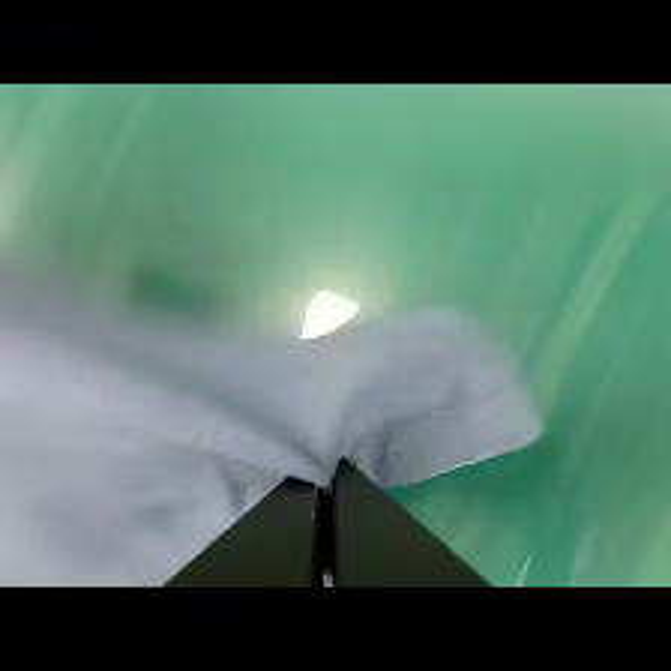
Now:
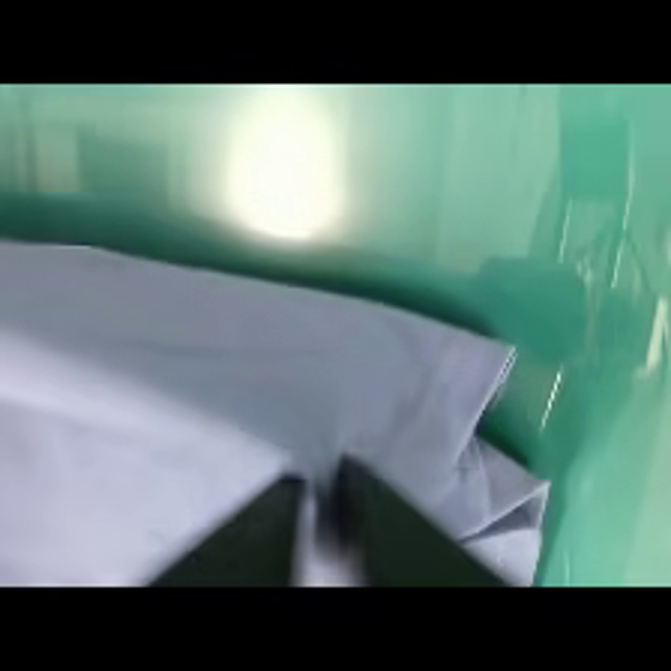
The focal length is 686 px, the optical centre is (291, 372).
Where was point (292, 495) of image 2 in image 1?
on the gripper
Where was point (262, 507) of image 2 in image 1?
on the gripper
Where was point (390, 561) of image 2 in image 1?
on the gripper
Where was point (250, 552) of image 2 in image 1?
on the gripper
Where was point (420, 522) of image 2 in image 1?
on the gripper
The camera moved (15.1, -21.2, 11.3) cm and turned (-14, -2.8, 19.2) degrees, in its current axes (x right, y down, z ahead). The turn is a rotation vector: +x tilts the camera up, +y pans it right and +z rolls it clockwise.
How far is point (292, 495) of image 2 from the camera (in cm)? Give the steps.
In image 1: it moves with the camera, so can't triangulate
Estimated depth ≈ 14.0 cm
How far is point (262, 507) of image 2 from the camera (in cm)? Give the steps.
In image 1: it moves with the camera, so can't triangulate
Estimated depth ≈ 13.3 cm
